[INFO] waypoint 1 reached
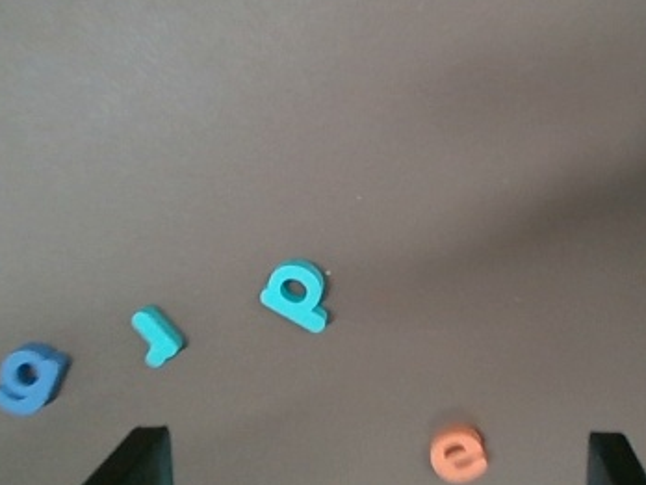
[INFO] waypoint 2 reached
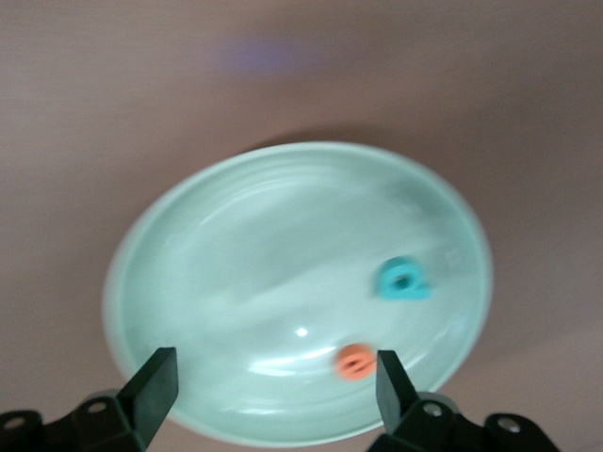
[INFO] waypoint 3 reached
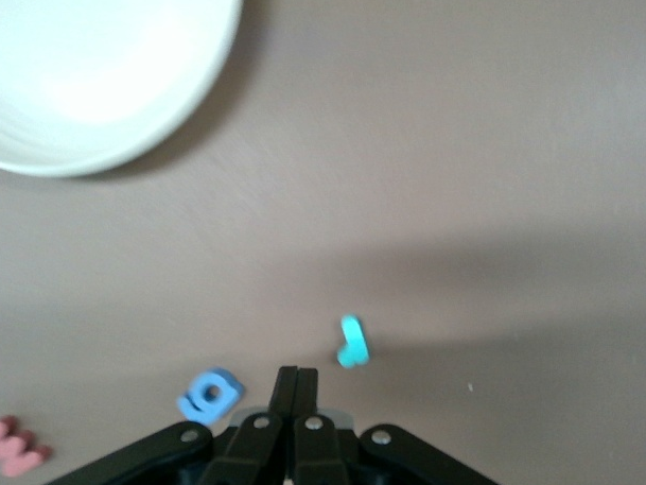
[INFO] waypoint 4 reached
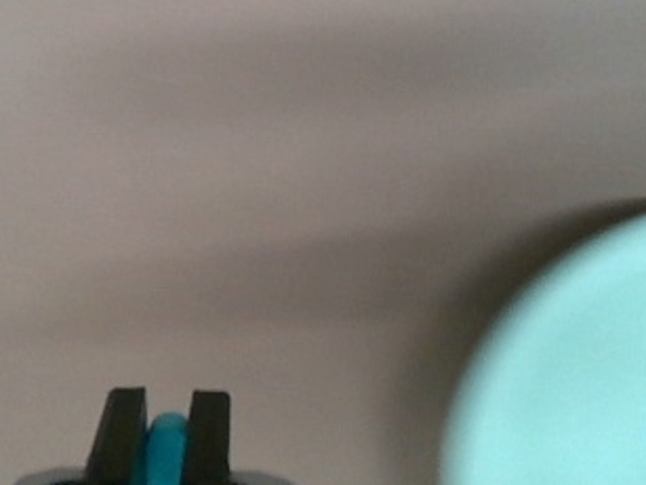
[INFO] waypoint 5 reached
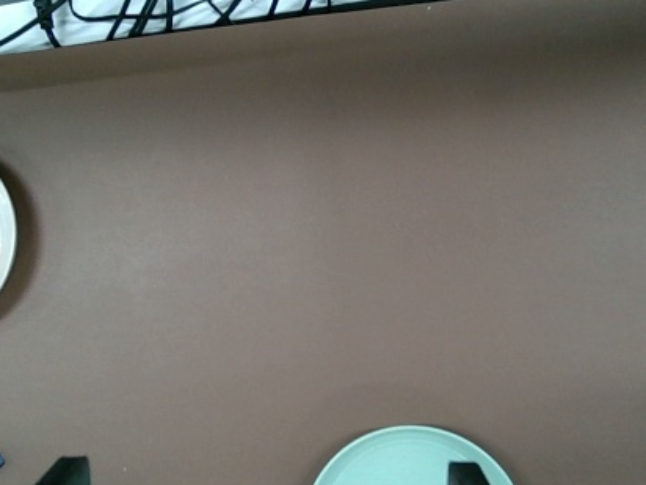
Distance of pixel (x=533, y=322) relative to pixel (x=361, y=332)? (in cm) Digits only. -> 15.7
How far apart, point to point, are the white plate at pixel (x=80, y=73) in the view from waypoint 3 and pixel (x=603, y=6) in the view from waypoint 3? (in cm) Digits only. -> 28.1
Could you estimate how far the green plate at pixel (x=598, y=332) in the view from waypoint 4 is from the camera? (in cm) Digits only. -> 33.0
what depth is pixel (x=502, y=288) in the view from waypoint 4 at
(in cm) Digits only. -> 32.2
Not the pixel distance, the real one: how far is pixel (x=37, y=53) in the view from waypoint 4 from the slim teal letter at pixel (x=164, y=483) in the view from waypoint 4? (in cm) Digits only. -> 16.7
